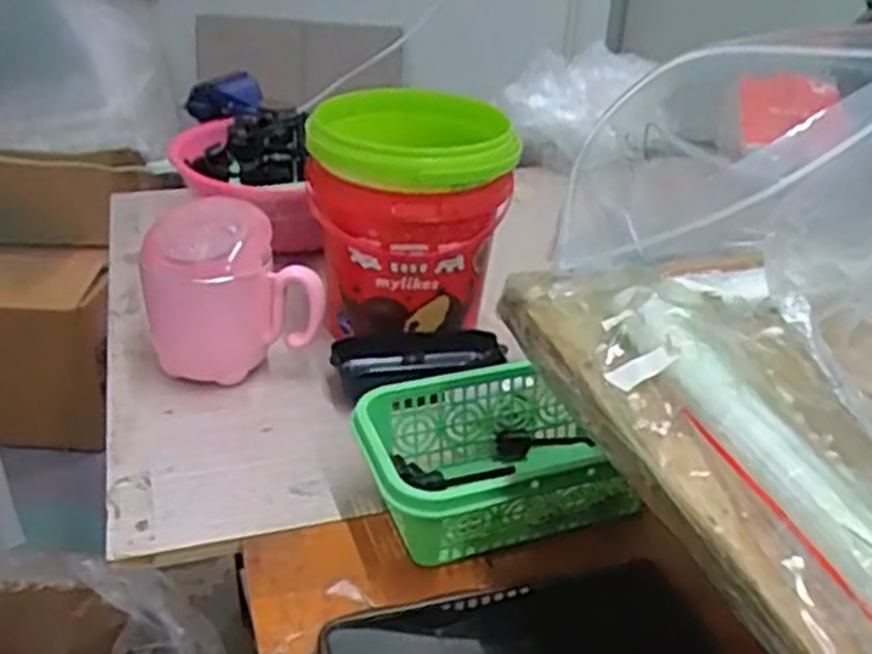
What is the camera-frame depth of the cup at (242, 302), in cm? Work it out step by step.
Edges: (228, 197), (228, 385)
Physical size parallel to the image plane ≈ 12.0 cm
Size in pixels = 385 - 197 = 188 px
Focal length ≈ 850 px
Depth = focal length * physical size / size in pixels = 850 * 12.0 / 188 = 54.3 cm
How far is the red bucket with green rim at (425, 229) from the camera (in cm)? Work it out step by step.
Edges: (413, 88), (413, 332)
Physical size parallel to the image plane ≈ 16.6 cm
Size in pixels = 332 - 88 = 244 px
Depth = focal length * physical size / size in pixels = 850 * 16.6 / 244 = 57.8 cm
